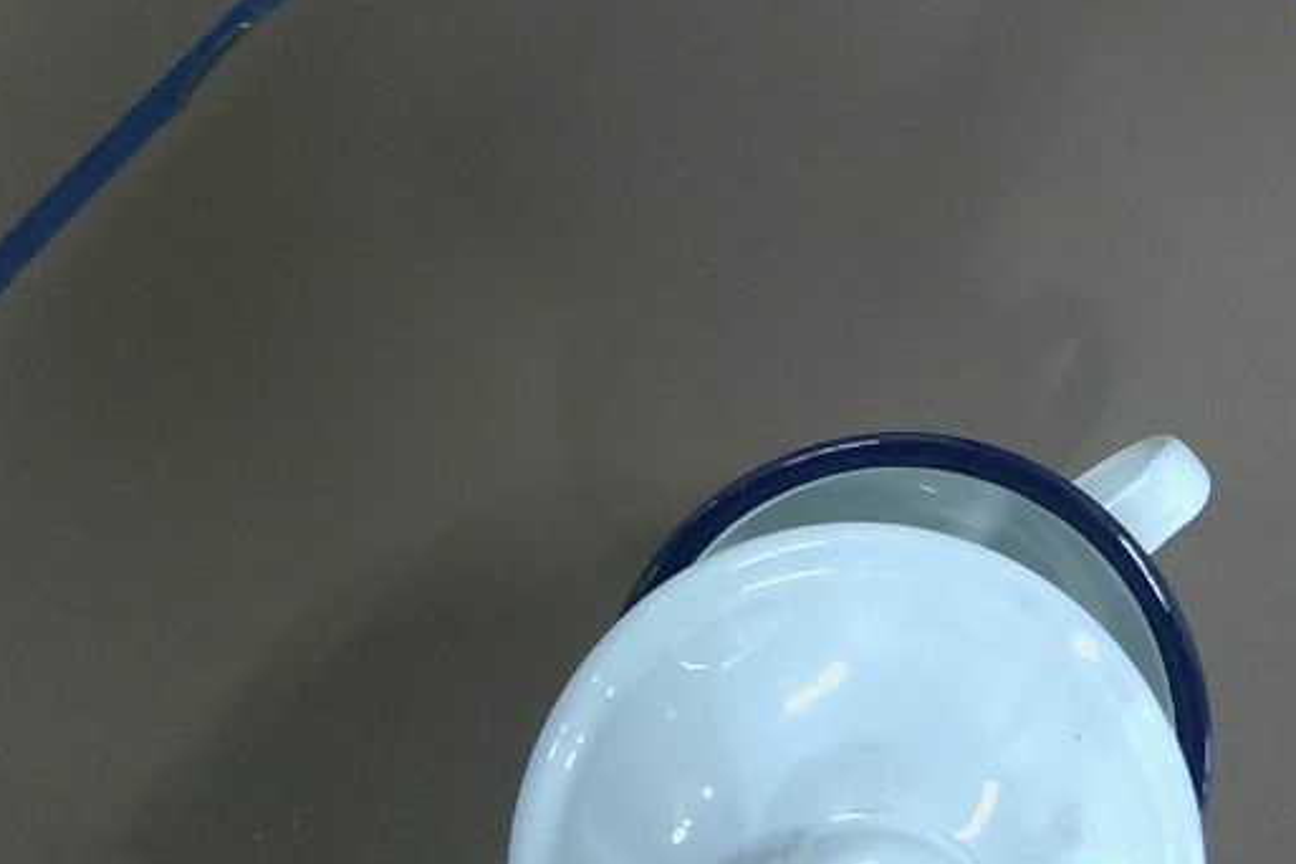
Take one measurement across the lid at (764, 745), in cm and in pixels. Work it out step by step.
True size ≈ 9.1 cm
Opposite edges: (539, 745), (1176, 745)
Apparent size = 1176 - 539 = 637 px
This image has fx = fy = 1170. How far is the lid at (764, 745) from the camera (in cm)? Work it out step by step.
Distance from the camera = focal length × true size / apparent size = 1170 × 9.1 / 637 = 16.7 cm
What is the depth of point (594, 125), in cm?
31.8
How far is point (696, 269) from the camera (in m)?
0.31
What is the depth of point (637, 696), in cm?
16.4
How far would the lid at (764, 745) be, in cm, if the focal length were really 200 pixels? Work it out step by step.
Distance from the camera = focal length × true size / apparent size = 200 × 9.1 / 637 = 2.9 cm
